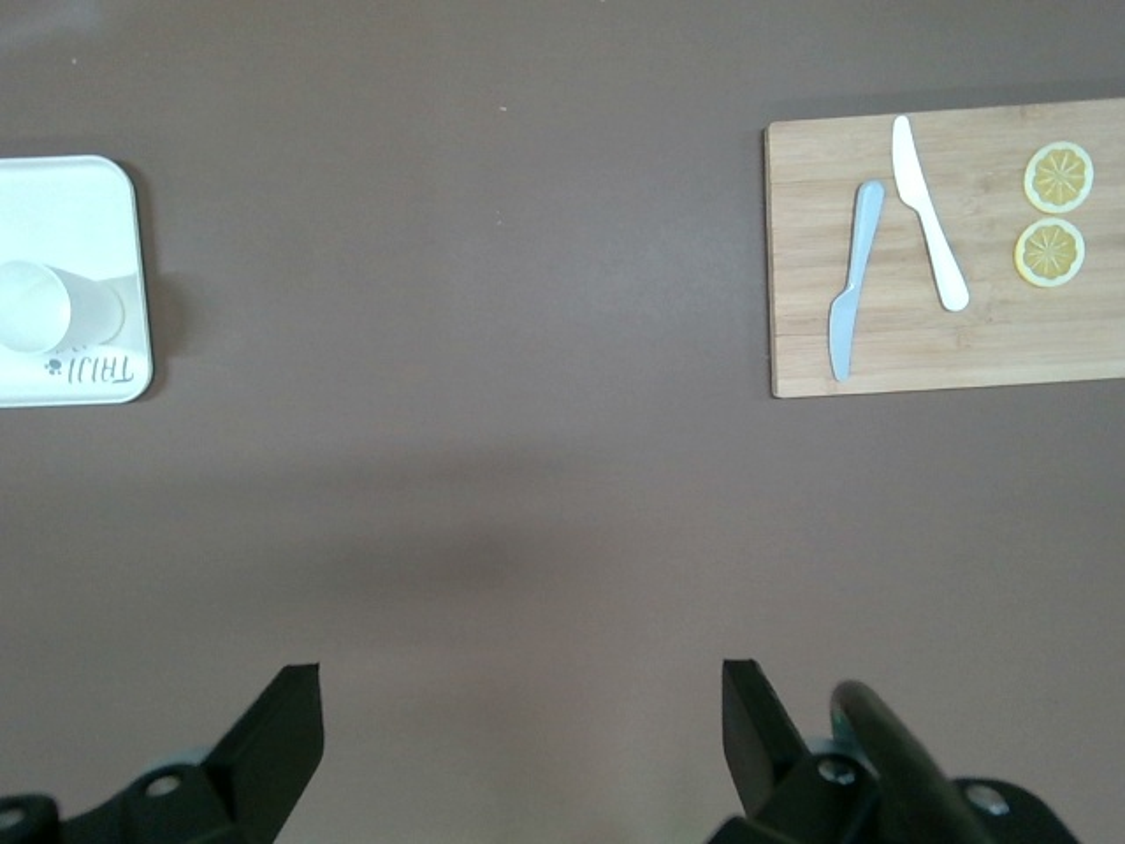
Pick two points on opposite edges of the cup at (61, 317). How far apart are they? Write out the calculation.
True span ≈ 6.1 cm
Opposite edges: (61, 269), (61, 345)
Apparent span = 345 - 269 = 76 px
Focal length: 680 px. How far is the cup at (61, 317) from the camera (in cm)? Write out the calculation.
Distance = focal length · true span / apparent span = 680 · 6.1 / 76 = 54.6 cm
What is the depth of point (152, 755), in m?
0.67
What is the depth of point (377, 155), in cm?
60.7
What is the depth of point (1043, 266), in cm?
59.1
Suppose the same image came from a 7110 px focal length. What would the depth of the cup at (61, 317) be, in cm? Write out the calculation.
Distance = focal length · true span / apparent span = 7110 · 6.1 / 76 = 570.7 cm
